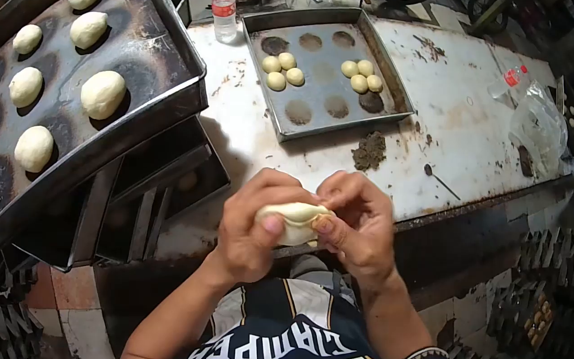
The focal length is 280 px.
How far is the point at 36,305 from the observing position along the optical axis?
4.258ft

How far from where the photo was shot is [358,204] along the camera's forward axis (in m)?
0.29

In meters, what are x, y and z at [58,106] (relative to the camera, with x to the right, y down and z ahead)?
(-0.282, -0.099, 0.250)

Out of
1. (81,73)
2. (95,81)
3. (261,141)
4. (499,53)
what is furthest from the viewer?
(499,53)

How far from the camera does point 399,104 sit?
0.79 metres

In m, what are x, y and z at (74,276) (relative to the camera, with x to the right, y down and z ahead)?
(-1.405, 0.612, 1.347)

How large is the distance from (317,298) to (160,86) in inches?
15.24

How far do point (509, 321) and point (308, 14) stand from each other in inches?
90.13

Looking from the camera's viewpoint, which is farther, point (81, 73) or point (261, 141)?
point (261, 141)

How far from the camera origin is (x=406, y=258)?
172.1 cm

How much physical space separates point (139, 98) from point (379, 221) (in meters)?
0.29

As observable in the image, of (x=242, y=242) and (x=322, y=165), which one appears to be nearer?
(x=242, y=242)

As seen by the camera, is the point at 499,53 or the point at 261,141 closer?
the point at 261,141

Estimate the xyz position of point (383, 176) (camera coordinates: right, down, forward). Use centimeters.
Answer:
(27.3, -1.2, 75.1)

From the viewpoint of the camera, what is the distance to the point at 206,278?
0.30 m

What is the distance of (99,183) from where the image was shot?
10.43 inches

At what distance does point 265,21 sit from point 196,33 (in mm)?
218

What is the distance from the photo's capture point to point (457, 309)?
1650 millimetres

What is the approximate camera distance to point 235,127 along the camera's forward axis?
0.71 meters

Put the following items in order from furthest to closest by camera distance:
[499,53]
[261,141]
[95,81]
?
[499,53] → [261,141] → [95,81]

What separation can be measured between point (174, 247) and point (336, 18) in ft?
2.87

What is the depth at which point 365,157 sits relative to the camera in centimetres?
73.5

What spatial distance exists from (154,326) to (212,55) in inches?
28.22
